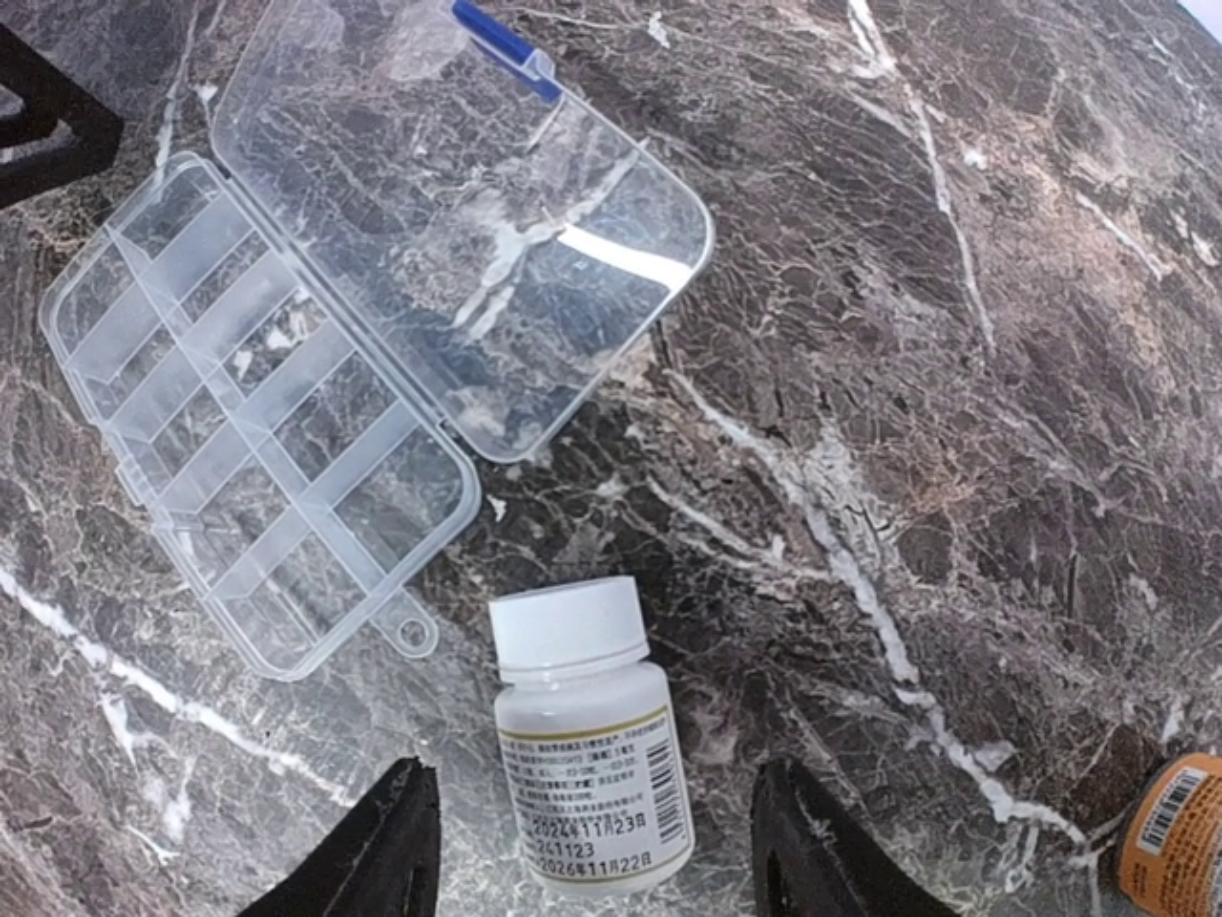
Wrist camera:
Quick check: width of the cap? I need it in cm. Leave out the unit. 1.5
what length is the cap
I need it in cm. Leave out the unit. 2.7
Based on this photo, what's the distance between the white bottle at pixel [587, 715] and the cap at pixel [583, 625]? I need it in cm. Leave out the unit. 1.6
